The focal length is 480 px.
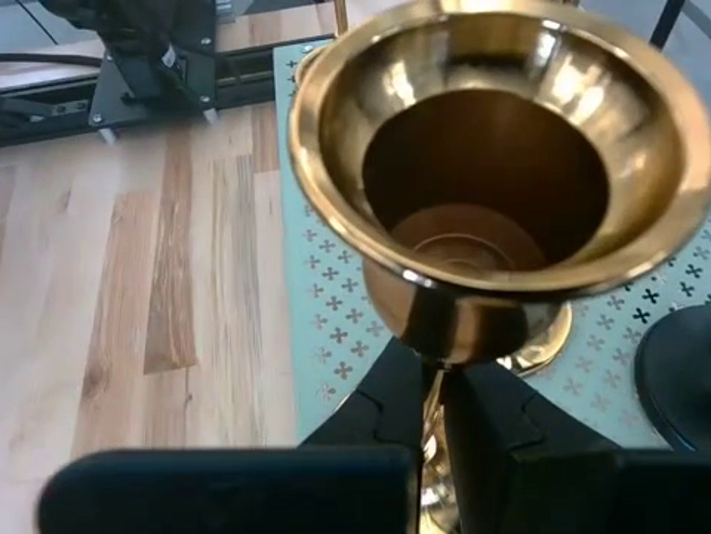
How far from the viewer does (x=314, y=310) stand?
21.3 cm

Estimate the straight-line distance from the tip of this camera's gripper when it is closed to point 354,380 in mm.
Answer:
91

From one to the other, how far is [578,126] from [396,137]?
0.103 ft

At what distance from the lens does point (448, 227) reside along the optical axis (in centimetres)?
9.4

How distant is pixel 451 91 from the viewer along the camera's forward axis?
0.084 m

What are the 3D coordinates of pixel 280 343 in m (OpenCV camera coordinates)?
(-0.054, 0.056, 0.358)

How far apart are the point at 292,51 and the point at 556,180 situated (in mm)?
284

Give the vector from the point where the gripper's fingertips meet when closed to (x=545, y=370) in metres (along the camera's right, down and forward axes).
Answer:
(0.058, 0.022, 0.078)

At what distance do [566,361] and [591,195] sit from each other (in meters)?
0.127

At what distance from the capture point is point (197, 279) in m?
0.399

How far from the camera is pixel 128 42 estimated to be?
461 mm

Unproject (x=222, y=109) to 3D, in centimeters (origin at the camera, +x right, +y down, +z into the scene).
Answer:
(-13.8, -16.6, 51.5)

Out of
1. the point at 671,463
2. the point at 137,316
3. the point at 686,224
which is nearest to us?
the point at 671,463

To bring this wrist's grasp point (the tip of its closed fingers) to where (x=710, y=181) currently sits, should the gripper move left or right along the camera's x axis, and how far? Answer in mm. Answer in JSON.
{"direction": "right", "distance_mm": 28}

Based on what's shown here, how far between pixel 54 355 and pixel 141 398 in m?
0.085

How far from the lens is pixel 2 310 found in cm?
40.2

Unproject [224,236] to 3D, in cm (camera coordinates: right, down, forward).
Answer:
(-11.2, -2.6, 42.1)

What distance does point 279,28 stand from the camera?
588 millimetres

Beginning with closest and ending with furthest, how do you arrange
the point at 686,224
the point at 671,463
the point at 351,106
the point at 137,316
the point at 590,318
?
the point at 671,463, the point at 686,224, the point at 351,106, the point at 590,318, the point at 137,316

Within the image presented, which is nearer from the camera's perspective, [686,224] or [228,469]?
[228,469]

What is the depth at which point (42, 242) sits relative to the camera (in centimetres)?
43.9

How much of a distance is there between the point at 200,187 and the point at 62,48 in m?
0.322

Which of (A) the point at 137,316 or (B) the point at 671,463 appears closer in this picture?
(B) the point at 671,463

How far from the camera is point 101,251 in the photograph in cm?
42.6

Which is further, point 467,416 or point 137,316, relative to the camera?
point 137,316

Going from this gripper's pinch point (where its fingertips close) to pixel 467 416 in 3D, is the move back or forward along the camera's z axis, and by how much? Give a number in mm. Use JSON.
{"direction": "back", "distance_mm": 35}

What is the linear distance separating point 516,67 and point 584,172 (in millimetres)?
21
